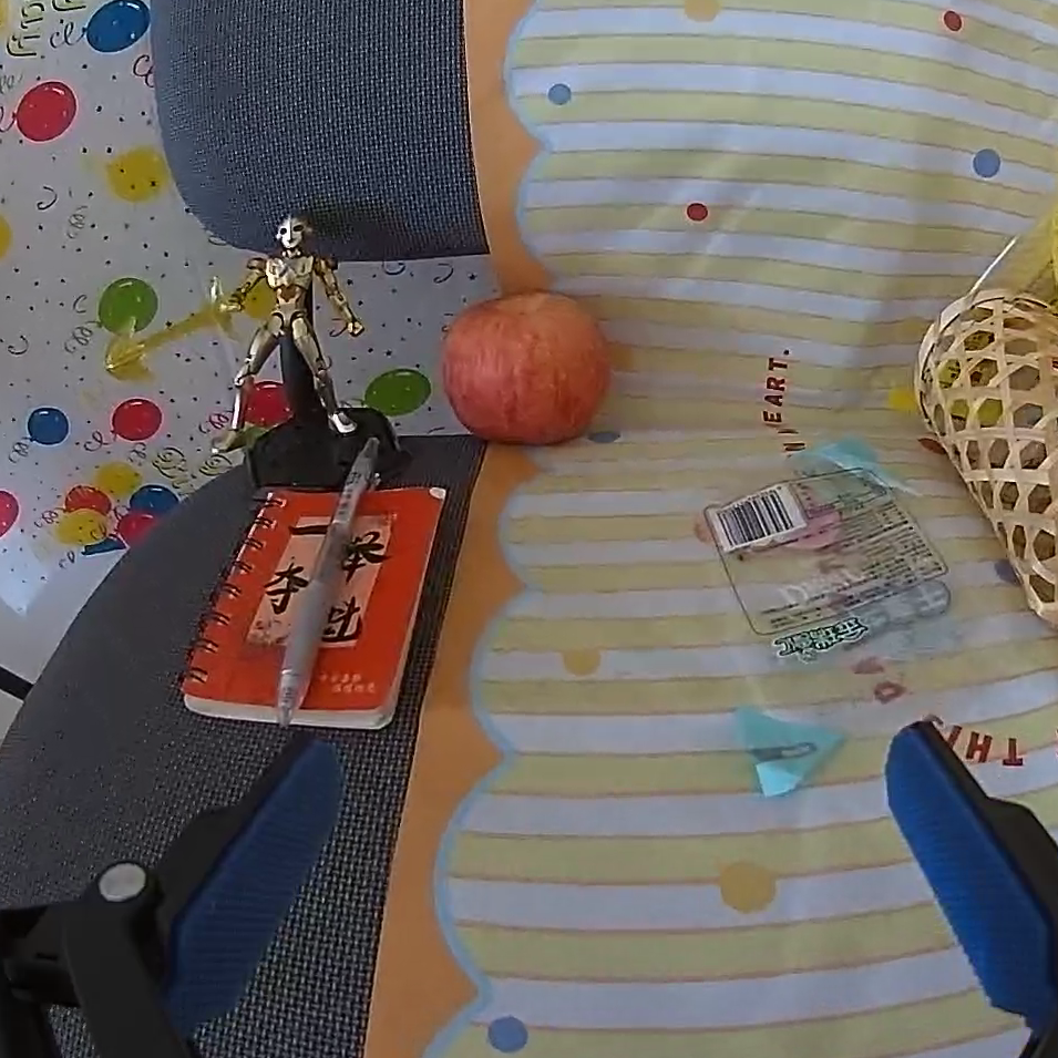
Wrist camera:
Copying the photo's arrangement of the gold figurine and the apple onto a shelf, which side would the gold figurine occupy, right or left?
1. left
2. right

1. left

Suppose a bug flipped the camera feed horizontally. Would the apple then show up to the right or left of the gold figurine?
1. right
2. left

2. left

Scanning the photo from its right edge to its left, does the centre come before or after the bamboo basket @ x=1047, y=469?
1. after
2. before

1. after

